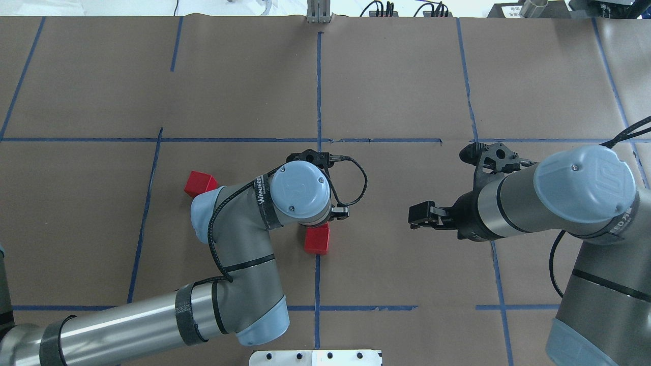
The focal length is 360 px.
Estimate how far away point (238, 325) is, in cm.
47.7
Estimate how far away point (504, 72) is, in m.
0.978
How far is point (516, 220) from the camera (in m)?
0.414
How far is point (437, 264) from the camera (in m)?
0.792
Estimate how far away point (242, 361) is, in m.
0.716
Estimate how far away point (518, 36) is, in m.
1.025
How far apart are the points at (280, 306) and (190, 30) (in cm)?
86.4
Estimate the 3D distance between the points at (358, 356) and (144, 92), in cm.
83.2
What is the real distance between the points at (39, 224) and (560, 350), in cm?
101.9
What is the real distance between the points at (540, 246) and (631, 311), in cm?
47.2
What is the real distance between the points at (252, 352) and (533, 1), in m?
1.235
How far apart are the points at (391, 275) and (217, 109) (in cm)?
60.1
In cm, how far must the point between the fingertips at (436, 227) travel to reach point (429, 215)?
11.9
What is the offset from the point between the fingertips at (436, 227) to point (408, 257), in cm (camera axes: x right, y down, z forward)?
-1.3, 8.7, 15.6
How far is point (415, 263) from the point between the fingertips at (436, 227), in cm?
18.2
